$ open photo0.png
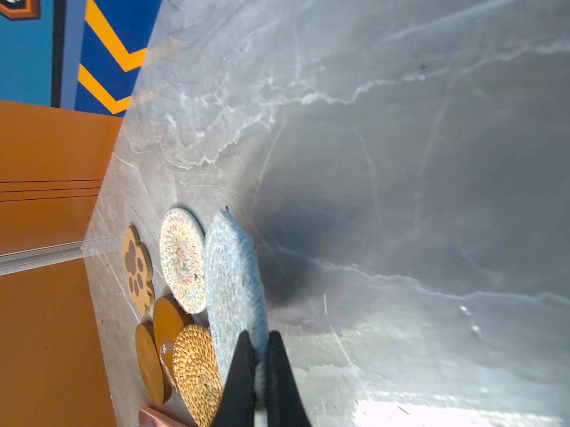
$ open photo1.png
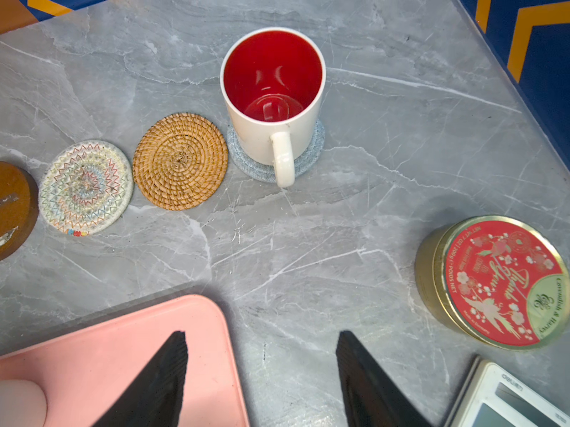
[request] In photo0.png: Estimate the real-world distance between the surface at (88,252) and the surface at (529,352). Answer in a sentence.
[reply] Taking depth into account, the surface at (88,252) and the surface at (529,352) are 0.840 m apart.
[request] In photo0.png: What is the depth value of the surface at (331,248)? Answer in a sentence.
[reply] Measured from the camera, the surface at (331,248) is 0.136 m away.
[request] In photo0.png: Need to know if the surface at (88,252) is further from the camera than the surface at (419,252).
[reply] Yes.
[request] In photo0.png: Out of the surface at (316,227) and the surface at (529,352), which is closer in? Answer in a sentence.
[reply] The surface at (316,227) and the surface at (529,352) differ in depth, and the closer of them is the surface at (529,352).
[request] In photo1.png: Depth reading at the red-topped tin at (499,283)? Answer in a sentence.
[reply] Looking through the camera, the red-topped tin at (499,283) is about 0.208 m away.
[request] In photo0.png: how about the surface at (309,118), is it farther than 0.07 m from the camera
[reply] Yes.
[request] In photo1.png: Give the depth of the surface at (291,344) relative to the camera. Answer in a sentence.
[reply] The depth of the surface at (291,344) is 0.230 m.
